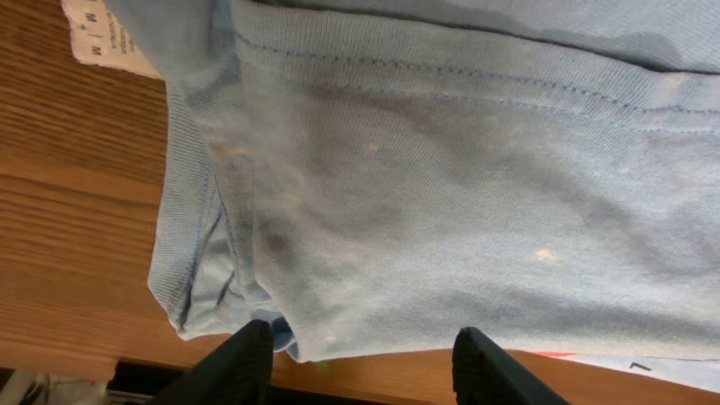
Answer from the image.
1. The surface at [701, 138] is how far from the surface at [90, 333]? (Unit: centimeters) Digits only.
32.3
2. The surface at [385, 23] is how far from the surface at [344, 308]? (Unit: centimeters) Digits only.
12.6
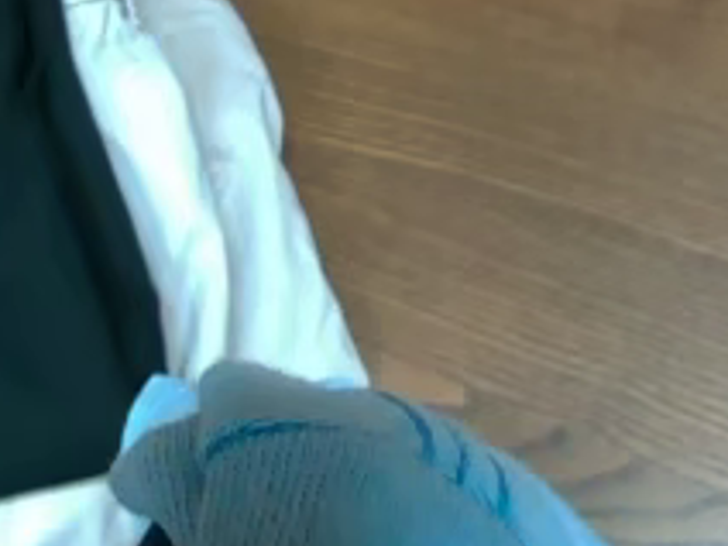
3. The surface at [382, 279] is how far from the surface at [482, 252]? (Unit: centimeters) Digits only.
4.4
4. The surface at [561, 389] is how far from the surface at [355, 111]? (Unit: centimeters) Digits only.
15.4
